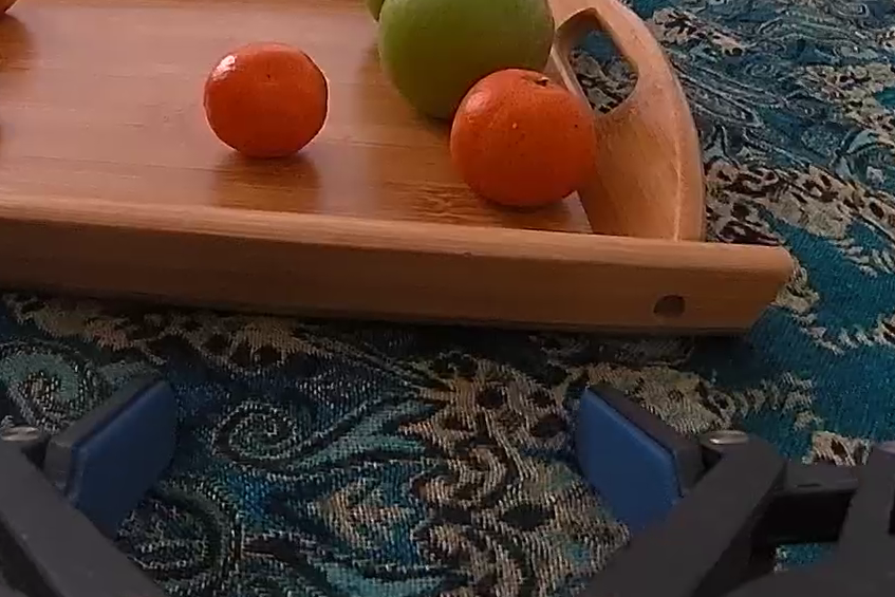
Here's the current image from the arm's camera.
Find the true width of the small orange at column 266, row 95. Tell me briefly.

Just about 1.4 in.

Depth estimate for the small orange at column 266, row 95, please. Tell me briefly.

Approximately 8.7 in.

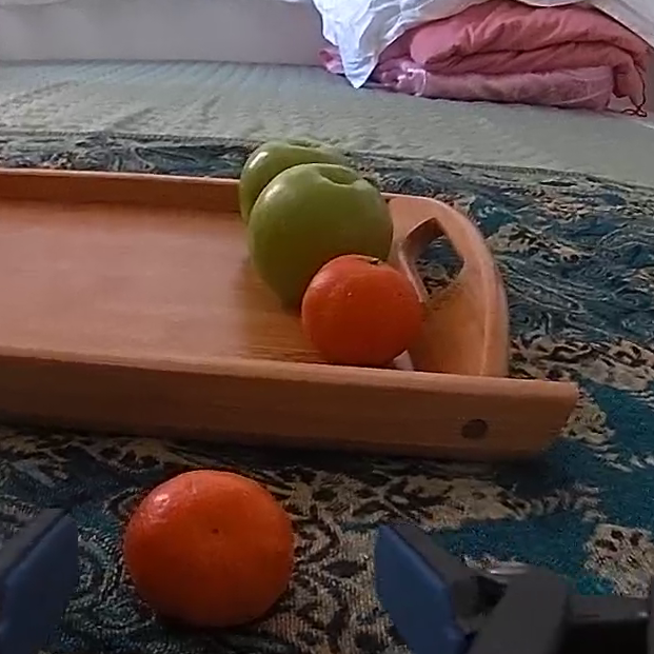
Depth estimate for the small orange at column 205, row 548, please. Tell me briefly.

Approximately 6.1 in.

